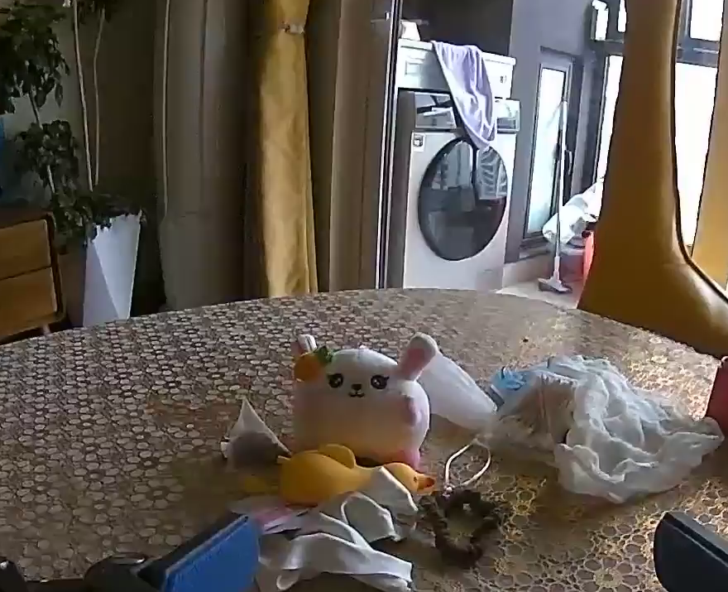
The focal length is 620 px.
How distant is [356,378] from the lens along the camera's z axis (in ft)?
1.550

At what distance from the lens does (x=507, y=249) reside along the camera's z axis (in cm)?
266.4

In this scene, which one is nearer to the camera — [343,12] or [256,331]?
[256,331]

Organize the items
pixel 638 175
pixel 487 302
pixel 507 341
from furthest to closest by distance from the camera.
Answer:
pixel 638 175, pixel 487 302, pixel 507 341

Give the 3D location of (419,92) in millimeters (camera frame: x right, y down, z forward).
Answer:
(174, -699, 2039)

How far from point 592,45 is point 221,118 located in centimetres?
192.2

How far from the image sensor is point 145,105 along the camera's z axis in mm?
1899

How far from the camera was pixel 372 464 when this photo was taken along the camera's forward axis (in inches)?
18.70

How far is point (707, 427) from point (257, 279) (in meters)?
1.577

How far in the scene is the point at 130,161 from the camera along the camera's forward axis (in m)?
1.928

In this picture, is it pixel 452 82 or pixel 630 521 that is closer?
pixel 630 521

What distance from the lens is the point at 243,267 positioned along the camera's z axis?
1.997 meters

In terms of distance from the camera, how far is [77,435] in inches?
20.92

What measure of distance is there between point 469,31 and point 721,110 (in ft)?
5.259

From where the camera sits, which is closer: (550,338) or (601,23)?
(550,338)

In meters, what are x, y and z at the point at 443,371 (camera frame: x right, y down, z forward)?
(0.078, 0.074, 0.602)

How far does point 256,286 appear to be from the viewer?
1958mm

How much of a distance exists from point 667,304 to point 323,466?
0.809m

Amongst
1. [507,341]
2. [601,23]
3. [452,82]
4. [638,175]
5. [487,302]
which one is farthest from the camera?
[601,23]

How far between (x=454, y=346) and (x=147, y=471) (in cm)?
39.8

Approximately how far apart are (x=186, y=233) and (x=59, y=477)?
1559mm

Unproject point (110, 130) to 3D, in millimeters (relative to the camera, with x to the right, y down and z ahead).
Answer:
(-831, -547, 1848)

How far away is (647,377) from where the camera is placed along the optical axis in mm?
660
